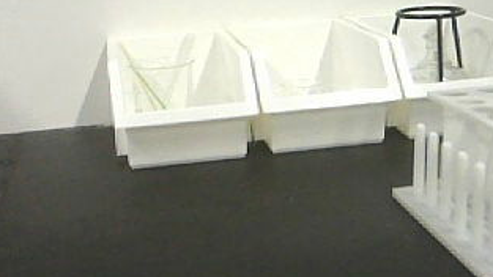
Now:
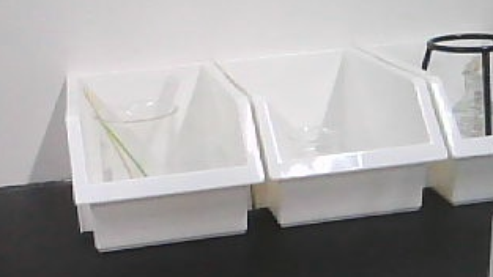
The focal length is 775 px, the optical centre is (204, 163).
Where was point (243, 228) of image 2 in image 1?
[243, 153]
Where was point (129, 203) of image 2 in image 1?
[155, 130]
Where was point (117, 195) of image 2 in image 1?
[146, 122]
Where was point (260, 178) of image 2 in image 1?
[256, 112]
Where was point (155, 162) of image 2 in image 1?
[175, 103]
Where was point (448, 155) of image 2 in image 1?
[402, 96]
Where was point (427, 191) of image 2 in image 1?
[391, 129]
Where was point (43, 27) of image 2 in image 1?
out of view
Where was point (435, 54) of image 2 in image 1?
[402, 21]
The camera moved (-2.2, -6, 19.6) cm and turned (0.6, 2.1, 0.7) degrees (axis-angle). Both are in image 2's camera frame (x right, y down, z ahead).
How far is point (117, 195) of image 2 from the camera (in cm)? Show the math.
Same point in image 1: (146, 122)
Lens distortion: small
With the camera's turn undone = (146, 122) rotated by (-0.6, -2.1, -0.7) degrees = (117, 131)
Disparity in y = 131 − 195 = -64 px
Pixels from centre = 131 − 163 = -32 px
Depth = (focal length × move down − pixels from centre × move ahead) ÷ disparity = (775 × (-6) − (-32) × 19.6) ÷ (-64) = (-4650 − (-627.2)) ÷ (-64) = -4022.8 ÷ (-64) = 62.9 cm
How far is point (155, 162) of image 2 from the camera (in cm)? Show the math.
Same point in image 1: (175, 103)
Lens distortion: small
With the camera's turn undone = (175, 103) rotated by (-0.6, -2.1, -0.7) degrees = (146, 112)
Disparity in y = 112 − 162 = -50 px
Pixels from centre = 112 − 163 = -51 px
Depth = (focal length × move down − pixels from centre × move ahead) ÷ disparity = (775 × (-6) − (-51) × 19.6) ÷ (-50) = (-4650 − (-999.6)) ÷ (-50) = -3650.4 ÷ (-50) = 73.0 cm
